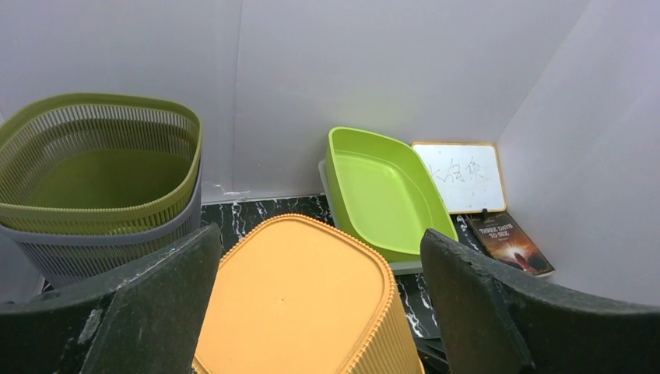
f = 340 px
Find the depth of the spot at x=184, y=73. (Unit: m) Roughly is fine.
Roughly 0.65 m from the viewpoint.
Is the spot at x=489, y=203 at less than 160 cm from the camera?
Yes.
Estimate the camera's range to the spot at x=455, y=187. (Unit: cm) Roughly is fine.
97 cm or so.
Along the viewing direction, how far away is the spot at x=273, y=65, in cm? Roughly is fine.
69 cm from the camera.
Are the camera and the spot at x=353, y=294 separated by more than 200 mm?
Yes.
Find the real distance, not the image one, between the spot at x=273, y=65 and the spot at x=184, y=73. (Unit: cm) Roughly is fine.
Looks like 18 cm.
